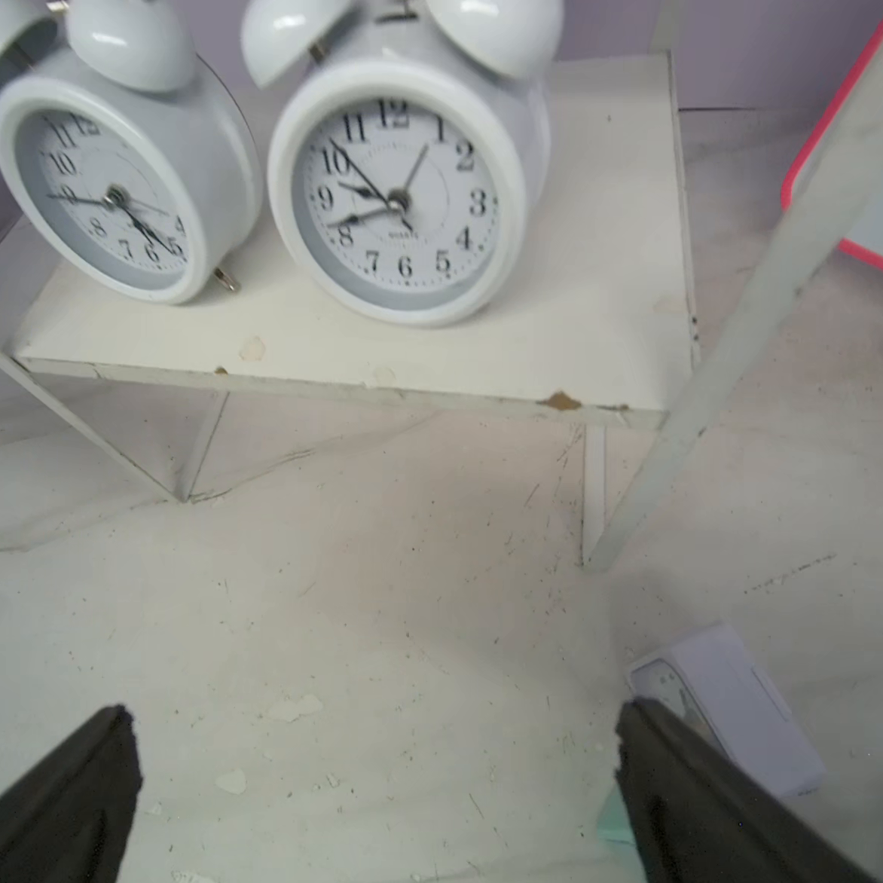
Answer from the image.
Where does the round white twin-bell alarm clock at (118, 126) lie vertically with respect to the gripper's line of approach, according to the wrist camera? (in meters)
0.099 up

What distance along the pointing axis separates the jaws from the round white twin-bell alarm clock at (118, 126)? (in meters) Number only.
0.119

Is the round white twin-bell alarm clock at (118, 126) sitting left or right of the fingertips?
left

